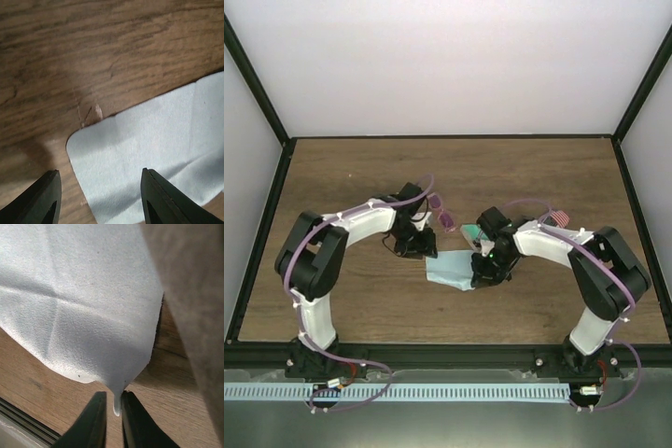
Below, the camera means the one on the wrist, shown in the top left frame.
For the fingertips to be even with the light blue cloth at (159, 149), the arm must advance 1.4 inches.
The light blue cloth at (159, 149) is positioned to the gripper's right.
